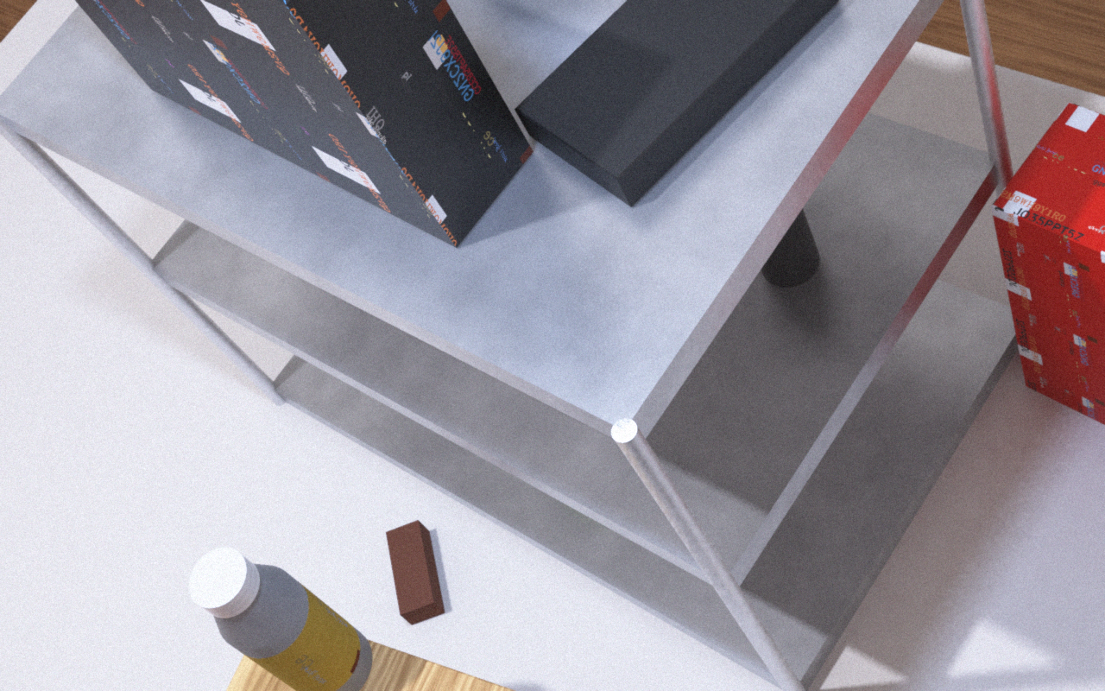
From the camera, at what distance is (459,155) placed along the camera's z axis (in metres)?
0.651

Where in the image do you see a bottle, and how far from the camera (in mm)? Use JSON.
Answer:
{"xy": [280, 624], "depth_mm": 751}

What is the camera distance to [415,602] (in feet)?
3.136

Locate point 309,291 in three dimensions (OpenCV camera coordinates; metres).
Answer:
(-0.138, -0.031, 0.901)

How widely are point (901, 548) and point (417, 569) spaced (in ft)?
0.951

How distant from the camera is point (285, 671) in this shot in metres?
0.779

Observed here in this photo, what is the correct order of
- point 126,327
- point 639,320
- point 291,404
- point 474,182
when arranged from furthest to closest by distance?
point 126,327 > point 291,404 > point 474,182 > point 639,320

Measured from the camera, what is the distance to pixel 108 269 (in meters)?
1.216

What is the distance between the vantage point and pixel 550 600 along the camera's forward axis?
0.946 m

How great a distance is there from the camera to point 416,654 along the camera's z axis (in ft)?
3.144

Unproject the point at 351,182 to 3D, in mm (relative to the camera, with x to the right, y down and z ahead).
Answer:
(-88, -71, 695)

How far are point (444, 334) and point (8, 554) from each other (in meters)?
0.583

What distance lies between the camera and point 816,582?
877mm

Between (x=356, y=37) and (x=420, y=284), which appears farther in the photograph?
(x=420, y=284)

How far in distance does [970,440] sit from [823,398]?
18.9 cm

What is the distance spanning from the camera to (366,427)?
3.396 feet

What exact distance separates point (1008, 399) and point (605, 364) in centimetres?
38.0

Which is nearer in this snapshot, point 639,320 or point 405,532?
point 639,320
